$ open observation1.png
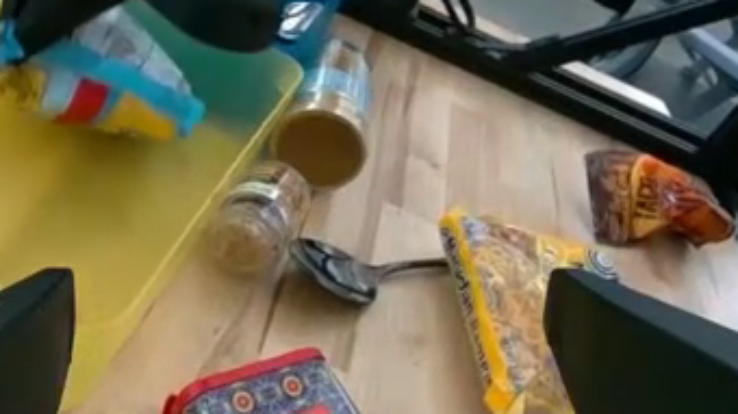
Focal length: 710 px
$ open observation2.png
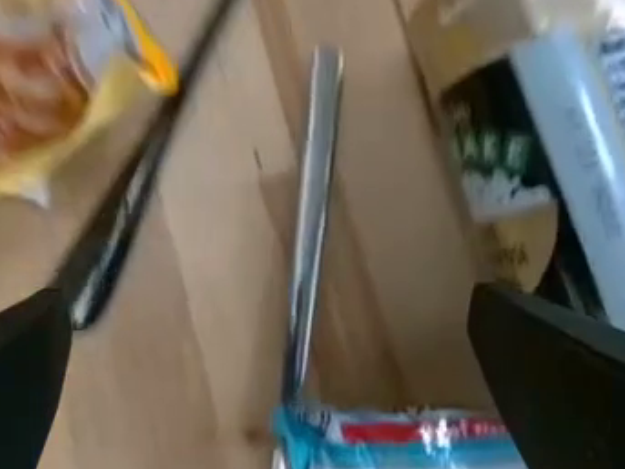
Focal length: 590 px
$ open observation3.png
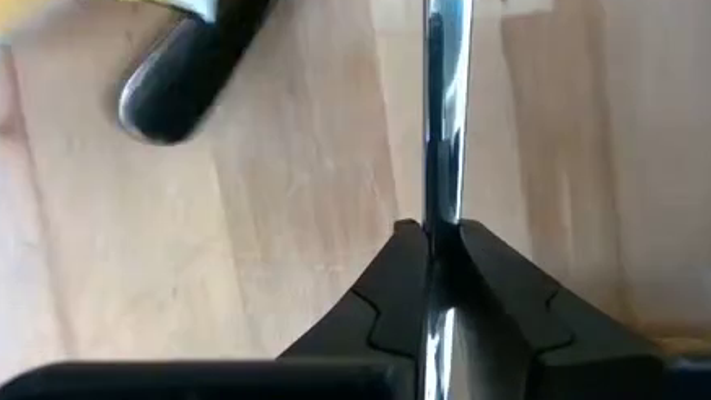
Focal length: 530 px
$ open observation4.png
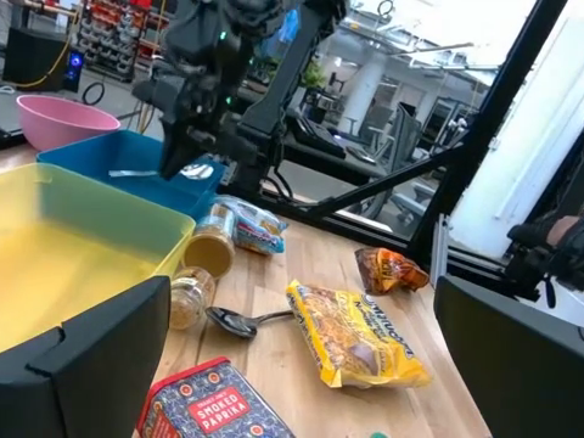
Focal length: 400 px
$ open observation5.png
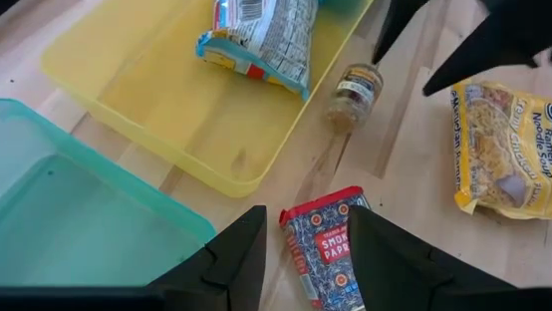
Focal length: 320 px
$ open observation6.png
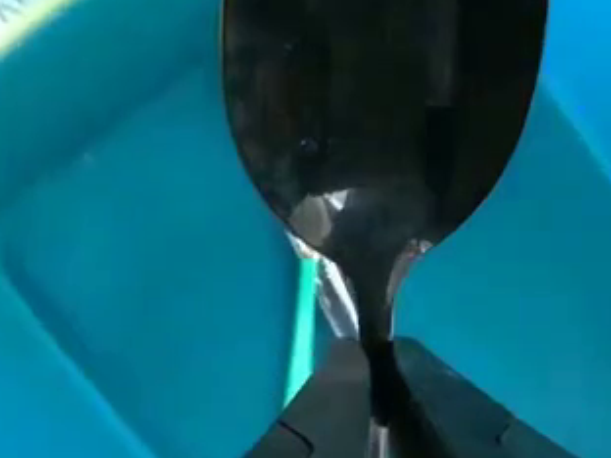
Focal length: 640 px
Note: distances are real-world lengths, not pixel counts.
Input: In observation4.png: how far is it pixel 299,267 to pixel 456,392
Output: 251 millimeters
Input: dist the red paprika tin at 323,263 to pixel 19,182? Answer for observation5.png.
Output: approx 249 millimeters
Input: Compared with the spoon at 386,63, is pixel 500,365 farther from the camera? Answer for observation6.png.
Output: Yes.
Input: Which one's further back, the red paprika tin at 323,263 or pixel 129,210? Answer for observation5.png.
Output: Pixel 129,210 is further.
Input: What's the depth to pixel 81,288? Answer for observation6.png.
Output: It's 191 millimeters away.
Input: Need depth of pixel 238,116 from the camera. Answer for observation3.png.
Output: 130 millimeters from the camera.
